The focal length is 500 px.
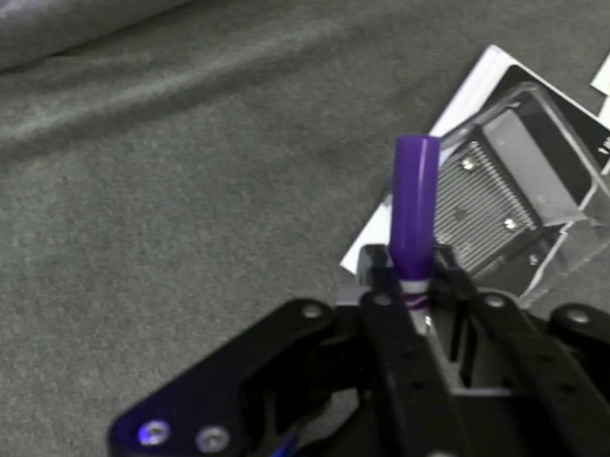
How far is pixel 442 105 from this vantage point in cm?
36.8

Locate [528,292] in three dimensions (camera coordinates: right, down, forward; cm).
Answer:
(15.9, 4.5, 34.8)

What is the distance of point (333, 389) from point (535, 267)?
0.27 m

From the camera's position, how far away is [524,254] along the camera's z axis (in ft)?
1.13

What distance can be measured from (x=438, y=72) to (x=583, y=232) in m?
0.16

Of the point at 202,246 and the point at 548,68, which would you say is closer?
the point at 202,246

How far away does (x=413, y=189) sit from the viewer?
154 millimetres

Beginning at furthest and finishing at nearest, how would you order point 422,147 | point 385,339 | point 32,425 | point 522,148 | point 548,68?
1. point 548,68
2. point 32,425
3. point 522,148
4. point 422,147
5. point 385,339

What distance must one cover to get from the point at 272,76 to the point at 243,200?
93mm

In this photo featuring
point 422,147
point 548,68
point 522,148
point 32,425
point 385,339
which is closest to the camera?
point 385,339

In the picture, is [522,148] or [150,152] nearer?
[522,148]

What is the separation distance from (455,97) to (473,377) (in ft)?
0.92

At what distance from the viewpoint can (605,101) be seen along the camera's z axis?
37.5 centimetres

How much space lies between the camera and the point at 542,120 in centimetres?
28.7

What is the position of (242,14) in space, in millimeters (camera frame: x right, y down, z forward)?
(-45, -157, 365)

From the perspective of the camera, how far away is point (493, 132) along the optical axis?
12.89 inches

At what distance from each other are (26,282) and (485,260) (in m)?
0.31

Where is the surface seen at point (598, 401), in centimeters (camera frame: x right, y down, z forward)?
(4.9, 2.9, 8.2)

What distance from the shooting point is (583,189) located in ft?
0.94

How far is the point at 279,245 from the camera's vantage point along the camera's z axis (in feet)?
1.16

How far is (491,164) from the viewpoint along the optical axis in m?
0.34

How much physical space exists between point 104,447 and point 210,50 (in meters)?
0.33

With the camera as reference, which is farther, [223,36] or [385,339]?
[223,36]
